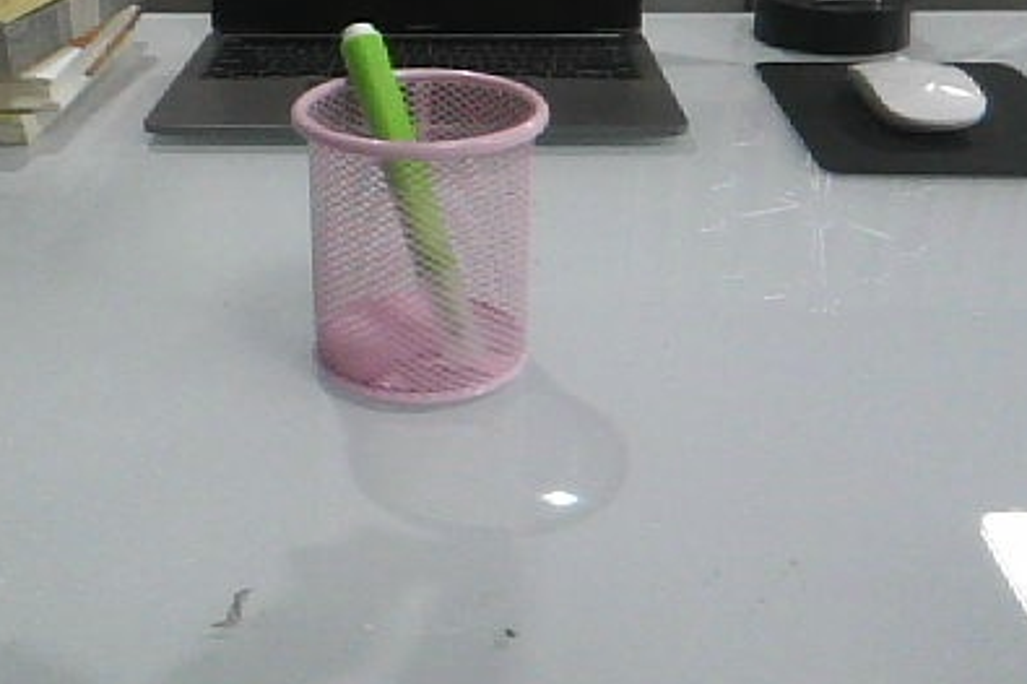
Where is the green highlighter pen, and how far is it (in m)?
(380, 84), 0.468 m
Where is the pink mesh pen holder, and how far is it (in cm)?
(422, 180), 41.9 cm
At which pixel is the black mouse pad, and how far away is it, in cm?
(843, 118), 73.8 cm
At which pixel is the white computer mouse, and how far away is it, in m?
(916, 94), 0.706 m
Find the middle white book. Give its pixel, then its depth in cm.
(50, 81), 71.7 cm
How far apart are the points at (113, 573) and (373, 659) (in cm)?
8.5
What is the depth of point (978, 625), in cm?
34.9
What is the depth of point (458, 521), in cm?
39.8
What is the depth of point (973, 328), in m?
0.511
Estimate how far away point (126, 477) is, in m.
0.419
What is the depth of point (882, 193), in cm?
64.4
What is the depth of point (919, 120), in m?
0.693
